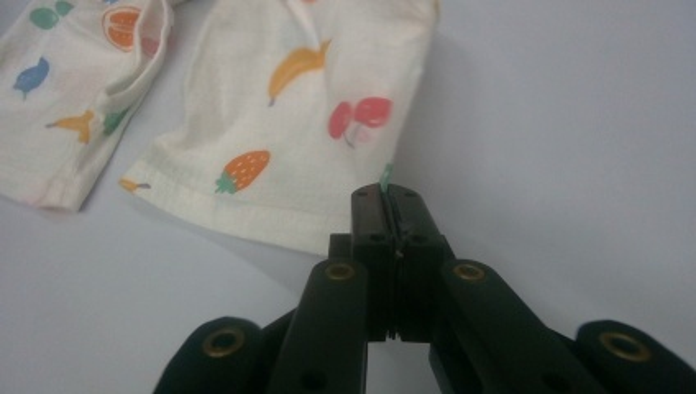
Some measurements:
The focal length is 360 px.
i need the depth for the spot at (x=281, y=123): 0.181 metres
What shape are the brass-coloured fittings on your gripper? They are round, like small rings.
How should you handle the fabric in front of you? Grip an edge and lift gently.
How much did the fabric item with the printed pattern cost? I can't tell its price from the photo.
